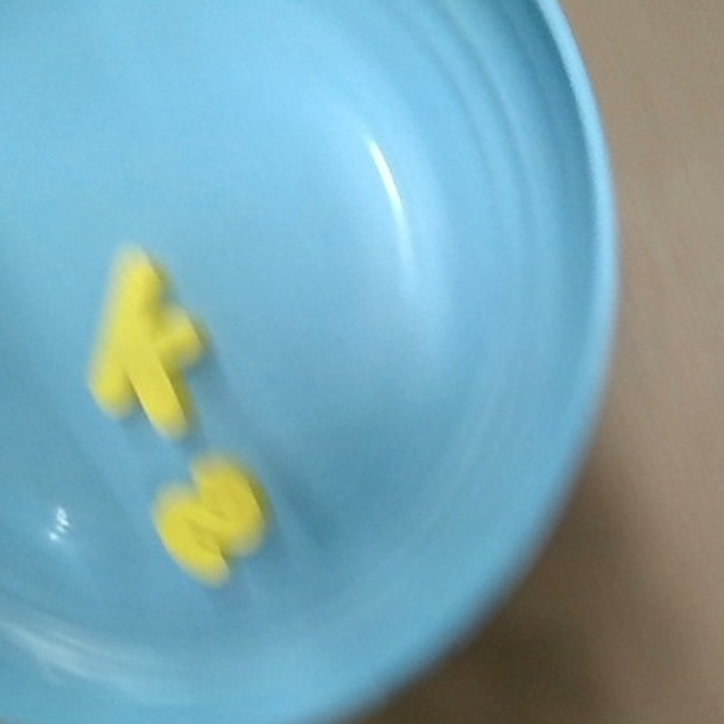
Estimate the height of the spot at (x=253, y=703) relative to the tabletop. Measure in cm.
Approximately 2.4 cm

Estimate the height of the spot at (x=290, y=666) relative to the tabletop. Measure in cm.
Approximately 1.9 cm

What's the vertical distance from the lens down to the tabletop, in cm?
Approximately 18.1 cm

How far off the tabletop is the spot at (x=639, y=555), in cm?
Approximately 0.0 cm

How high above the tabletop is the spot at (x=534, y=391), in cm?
Approximately 1.6 cm

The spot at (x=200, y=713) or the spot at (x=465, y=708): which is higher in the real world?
The spot at (x=200, y=713)

